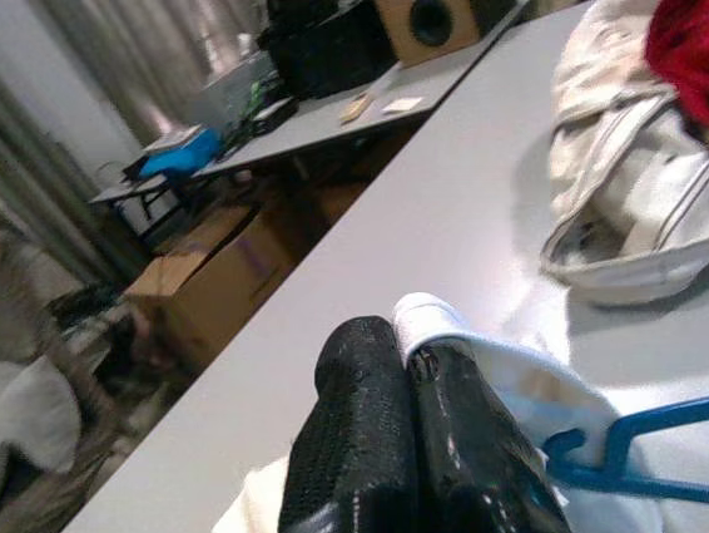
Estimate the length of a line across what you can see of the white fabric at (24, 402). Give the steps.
True size ≈ 18.6 cm
Edge pixels: (22, 366), (28, 459)
Size in the image = √((28 - 22)² + (459 - 366)²) = 93 px
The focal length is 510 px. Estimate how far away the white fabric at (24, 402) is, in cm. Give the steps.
Distance from the camera = focal length · true size / size in the image = 510 · 18.6 / 93 = 102.0 cm
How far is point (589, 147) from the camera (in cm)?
39.3
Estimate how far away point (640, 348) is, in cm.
33.1
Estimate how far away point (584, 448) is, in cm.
17.7
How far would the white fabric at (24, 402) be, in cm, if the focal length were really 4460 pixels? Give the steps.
Distance from the camera = focal length · true size / size in the image = 4460 · 18.6 / 93 = 892.0 cm
